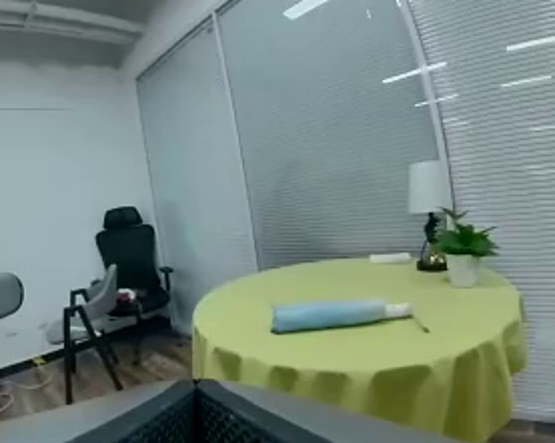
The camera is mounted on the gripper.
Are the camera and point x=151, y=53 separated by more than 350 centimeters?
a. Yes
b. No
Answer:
b. No
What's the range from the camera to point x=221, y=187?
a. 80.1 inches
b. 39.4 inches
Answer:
a. 80.1 inches
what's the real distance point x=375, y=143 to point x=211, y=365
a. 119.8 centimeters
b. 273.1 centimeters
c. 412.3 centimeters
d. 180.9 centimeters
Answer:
a. 119.8 centimeters
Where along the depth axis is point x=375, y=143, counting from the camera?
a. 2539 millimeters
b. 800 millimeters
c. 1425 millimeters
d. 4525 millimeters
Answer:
c. 1425 millimeters
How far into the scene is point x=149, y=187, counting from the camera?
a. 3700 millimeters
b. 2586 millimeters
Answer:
b. 2586 millimeters
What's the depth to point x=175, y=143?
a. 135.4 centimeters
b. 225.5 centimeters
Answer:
b. 225.5 centimeters
